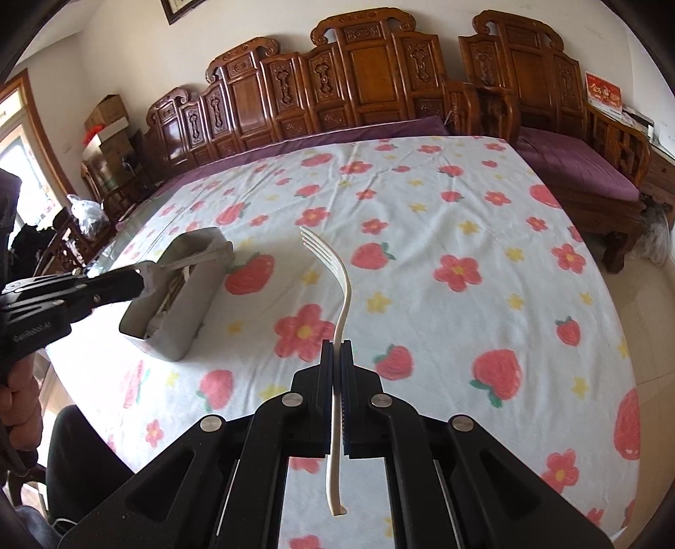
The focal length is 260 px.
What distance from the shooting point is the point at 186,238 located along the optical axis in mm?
399

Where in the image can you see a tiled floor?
(646, 296)

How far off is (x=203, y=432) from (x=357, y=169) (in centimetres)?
52.5

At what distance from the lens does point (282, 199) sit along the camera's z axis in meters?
0.483

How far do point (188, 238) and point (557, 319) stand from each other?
54.1 centimetres

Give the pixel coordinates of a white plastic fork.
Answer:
(344, 296)

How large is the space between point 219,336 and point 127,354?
0.203 meters

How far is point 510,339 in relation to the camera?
0.203m

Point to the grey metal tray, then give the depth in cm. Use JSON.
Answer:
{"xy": [198, 304], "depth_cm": 31.3}

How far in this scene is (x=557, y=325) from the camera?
19.3cm

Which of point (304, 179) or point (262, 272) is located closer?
point (262, 272)

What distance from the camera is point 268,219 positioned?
44.4cm

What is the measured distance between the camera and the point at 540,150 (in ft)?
1.921

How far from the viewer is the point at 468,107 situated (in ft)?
1.750

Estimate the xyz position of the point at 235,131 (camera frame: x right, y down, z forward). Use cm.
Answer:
(-60.4, -92.0, 127.6)

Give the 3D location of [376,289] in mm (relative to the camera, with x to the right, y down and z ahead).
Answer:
(44, 4, 285)

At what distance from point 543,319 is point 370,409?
238 mm

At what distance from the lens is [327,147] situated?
0.642 m

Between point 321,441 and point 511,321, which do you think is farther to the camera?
point 511,321

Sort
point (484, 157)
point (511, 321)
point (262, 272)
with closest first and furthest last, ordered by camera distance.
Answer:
point (511, 321)
point (262, 272)
point (484, 157)
